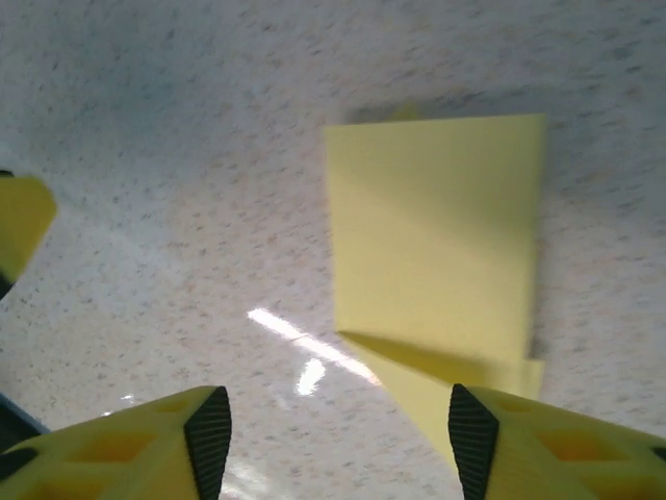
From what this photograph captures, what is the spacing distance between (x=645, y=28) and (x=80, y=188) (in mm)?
312

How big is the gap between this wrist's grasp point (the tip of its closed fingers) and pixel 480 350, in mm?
102

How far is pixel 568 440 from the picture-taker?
0.227 feet

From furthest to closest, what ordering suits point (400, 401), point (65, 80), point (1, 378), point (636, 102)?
1. point (1, 378)
2. point (65, 80)
3. point (400, 401)
4. point (636, 102)

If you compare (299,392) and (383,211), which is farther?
(299,392)

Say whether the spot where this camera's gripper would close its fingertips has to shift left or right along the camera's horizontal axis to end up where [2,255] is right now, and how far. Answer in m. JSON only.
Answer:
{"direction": "left", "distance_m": 0.107}

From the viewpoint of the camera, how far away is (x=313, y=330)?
0.220 metres

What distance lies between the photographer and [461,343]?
0.586 feet

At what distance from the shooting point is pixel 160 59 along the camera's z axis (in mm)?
234

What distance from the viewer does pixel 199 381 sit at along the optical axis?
0.252m

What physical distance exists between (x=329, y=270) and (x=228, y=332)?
0.249 feet

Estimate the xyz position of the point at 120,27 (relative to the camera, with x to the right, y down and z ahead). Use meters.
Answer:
(-0.128, -0.136, 0.241)

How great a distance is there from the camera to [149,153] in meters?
0.245

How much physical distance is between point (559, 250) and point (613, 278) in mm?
24

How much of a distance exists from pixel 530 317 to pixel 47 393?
338 millimetres

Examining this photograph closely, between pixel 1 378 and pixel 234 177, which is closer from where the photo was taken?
pixel 234 177

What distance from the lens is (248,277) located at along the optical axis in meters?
0.230

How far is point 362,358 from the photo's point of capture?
0.211 metres

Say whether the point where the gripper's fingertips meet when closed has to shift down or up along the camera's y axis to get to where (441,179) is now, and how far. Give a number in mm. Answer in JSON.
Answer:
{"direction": "up", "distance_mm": 66}

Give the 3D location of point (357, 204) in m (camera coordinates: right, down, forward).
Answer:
(0.011, -0.024, 0.199)

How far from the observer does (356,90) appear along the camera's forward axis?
19.6cm

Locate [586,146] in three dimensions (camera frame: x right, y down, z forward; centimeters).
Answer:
(10.3, -4.4, 16.5)

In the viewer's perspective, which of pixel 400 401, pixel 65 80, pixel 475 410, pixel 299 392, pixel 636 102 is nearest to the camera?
pixel 475 410

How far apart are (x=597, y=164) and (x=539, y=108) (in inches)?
1.29

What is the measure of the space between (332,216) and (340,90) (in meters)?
0.062

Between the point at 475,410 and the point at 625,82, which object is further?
the point at 625,82

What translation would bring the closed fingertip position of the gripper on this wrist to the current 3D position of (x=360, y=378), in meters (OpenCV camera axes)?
(0.012, 0.030, 0.120)
